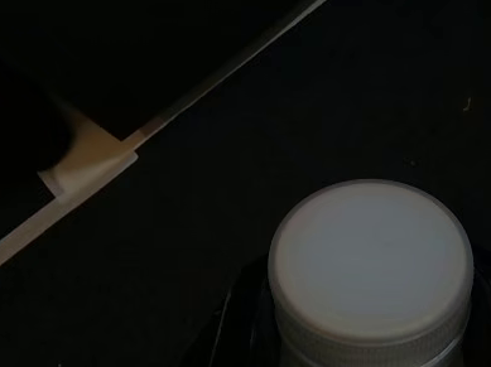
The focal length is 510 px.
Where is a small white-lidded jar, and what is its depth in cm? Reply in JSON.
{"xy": [370, 261], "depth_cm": 8.3}
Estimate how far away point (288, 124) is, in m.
0.669
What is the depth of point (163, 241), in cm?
64.7
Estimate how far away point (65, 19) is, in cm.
41.8
